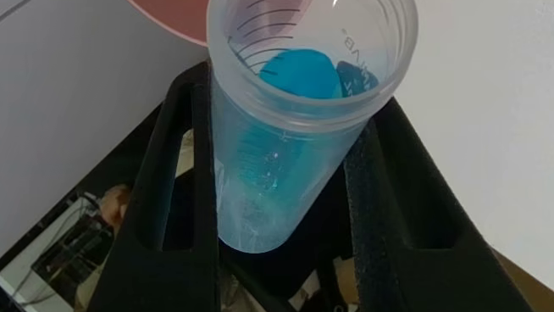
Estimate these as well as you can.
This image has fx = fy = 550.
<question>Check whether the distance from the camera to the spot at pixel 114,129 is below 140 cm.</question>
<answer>yes</answer>
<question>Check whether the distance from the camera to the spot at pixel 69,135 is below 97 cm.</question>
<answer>yes</answer>
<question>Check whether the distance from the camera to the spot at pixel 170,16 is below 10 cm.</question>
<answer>no</answer>
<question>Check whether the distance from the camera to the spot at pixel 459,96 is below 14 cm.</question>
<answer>no</answer>
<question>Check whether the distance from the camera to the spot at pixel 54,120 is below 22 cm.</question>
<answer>no</answer>
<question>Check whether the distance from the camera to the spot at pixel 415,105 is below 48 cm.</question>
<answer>yes</answer>
